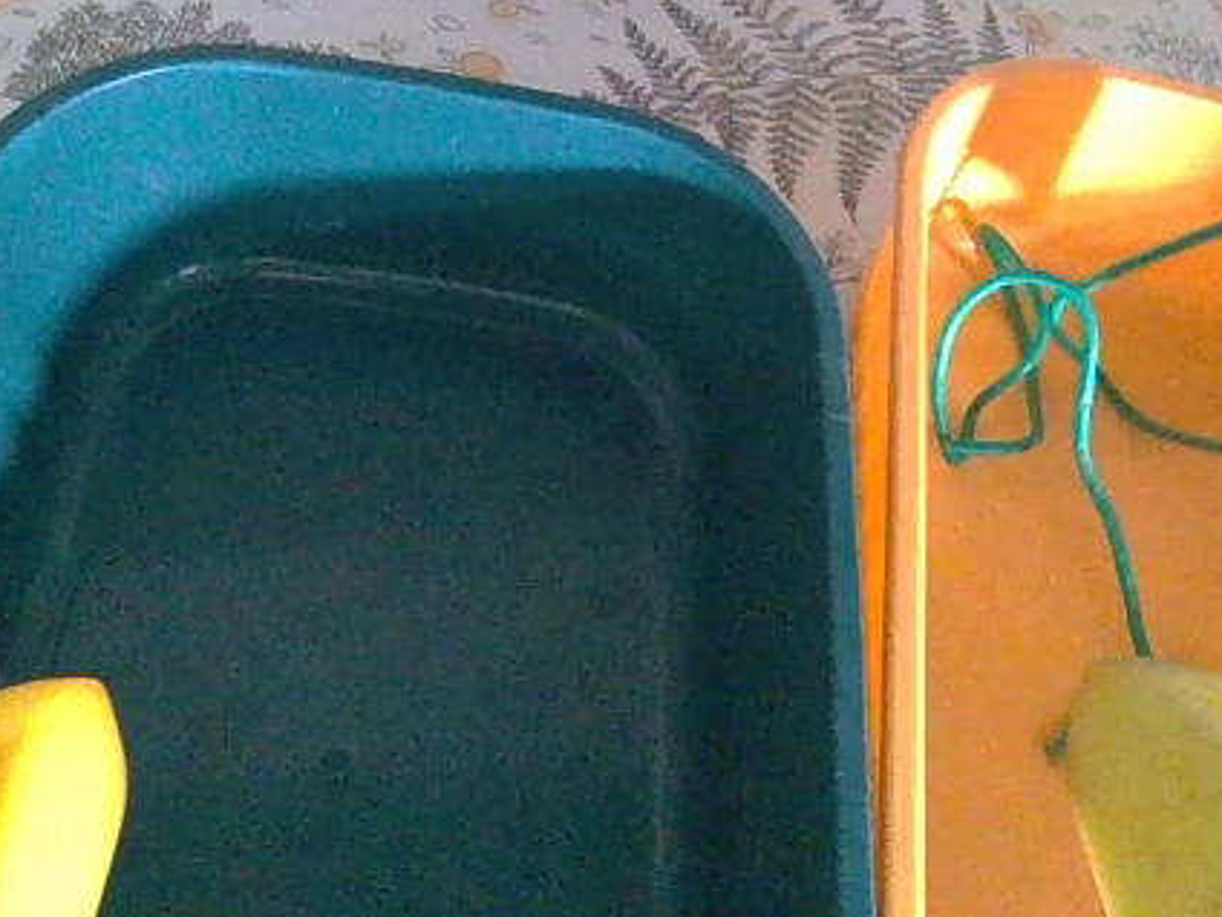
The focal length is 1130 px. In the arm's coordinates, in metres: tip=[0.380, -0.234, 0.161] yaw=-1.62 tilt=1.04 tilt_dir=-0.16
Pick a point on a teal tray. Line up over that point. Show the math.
Teal tray: pixel (358, 108)
Going straight down, the gripper lands at: (454, 905)
Offset right in the image ≈ -0.031 m
Offset up in the image ≈ 0.137 m
Image right, in the arm's axes = (cos(yaw), sin(yaw)) = (cos(-1.62), sin(-1.62)) = (-0.049, -0.999)
Image up, in the arm's axes = (-sin(yaw), cos(yaw)) = (0.999, -0.049)
Move = offset right · image right + offset up · image up = -0.031 · (-0.049, -0.999) + 0.137 · (0.999, -0.049) = (0.138, 0.024) m
Target = tip + move = (0.380, -0.234) + (0.138, 0.024) = (0.518, -0.210) m
Distance to move = √(0.138² + 0.024²) = 0.140 m
Already lined up (within 0.02 m)? 0.140 ≥ 0.02, so no
